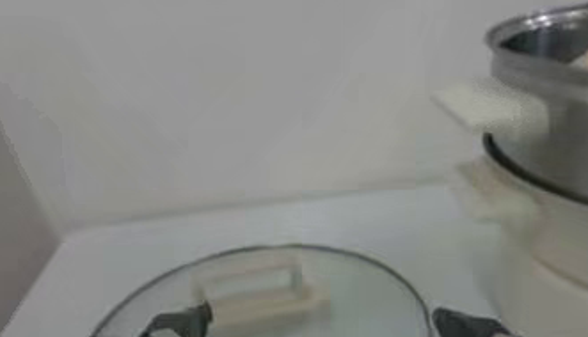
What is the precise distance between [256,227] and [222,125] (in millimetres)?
126

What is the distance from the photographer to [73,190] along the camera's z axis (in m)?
0.698

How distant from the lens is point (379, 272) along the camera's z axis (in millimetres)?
533

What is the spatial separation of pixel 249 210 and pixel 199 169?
0.249ft

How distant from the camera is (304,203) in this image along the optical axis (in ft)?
2.250

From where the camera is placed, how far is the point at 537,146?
33.2 cm

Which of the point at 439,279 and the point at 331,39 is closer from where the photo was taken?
the point at 439,279

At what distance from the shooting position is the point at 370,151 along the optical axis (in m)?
0.692

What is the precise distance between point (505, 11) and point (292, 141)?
27.7 cm

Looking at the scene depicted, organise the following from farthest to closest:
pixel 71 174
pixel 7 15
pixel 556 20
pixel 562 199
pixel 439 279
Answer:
pixel 71 174, pixel 7 15, pixel 439 279, pixel 556 20, pixel 562 199

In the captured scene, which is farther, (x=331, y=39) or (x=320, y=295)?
(x=331, y=39)

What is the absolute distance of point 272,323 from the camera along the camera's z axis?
48.2 cm

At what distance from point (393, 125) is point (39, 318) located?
0.421m

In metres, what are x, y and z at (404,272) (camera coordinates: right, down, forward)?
(0.101, 0.095, 0.532)

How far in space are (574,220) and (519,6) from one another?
38.5 centimetres

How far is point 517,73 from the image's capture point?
334mm

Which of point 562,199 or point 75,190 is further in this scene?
point 75,190

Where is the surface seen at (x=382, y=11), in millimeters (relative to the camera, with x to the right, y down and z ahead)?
(97, -170, 632)

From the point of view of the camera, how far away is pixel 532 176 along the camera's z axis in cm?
34.3

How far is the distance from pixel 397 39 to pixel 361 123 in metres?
0.102

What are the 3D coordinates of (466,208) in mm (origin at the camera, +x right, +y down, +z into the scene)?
(110, 25, 369)

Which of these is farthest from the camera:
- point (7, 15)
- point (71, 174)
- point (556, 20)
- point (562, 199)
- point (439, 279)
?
point (71, 174)

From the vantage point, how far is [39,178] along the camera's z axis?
2.263ft
